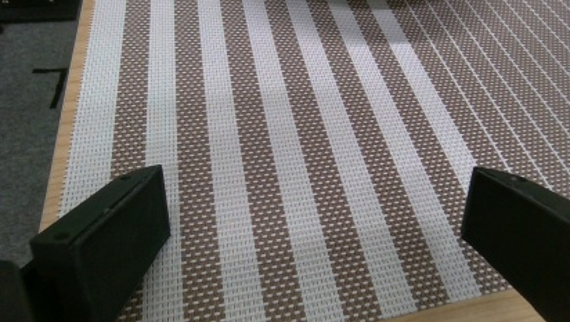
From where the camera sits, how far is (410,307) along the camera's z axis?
3.55 inches

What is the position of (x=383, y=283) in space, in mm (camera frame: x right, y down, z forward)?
(31, 38, 93)

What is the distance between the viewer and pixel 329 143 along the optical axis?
11.7 cm

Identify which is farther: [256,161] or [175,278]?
[256,161]

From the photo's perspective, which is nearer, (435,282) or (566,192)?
(435,282)

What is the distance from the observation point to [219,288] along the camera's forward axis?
8.9cm

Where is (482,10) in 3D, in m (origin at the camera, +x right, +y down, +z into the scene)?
(0.113, -0.086, 0.168)

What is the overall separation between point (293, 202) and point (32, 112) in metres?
1.054

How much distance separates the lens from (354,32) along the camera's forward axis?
150 mm

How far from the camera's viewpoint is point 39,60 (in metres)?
0.952

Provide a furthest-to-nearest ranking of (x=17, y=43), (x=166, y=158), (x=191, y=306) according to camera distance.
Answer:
(x=17, y=43)
(x=166, y=158)
(x=191, y=306)

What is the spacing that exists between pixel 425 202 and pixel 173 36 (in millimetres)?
129

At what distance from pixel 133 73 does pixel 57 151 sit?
1.65 inches

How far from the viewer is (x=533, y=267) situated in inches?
2.58

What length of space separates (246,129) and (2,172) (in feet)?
3.134

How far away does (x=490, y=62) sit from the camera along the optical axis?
0.484 ft

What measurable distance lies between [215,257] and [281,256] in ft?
0.067

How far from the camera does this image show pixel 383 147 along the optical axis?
0.387ft

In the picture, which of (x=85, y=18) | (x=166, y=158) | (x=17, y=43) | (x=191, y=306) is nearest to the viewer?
(x=191, y=306)

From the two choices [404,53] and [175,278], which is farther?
[404,53]

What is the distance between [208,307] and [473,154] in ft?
0.371

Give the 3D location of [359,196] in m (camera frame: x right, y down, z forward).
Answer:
(0.026, 0.013, 0.107)

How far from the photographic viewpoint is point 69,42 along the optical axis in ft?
3.276
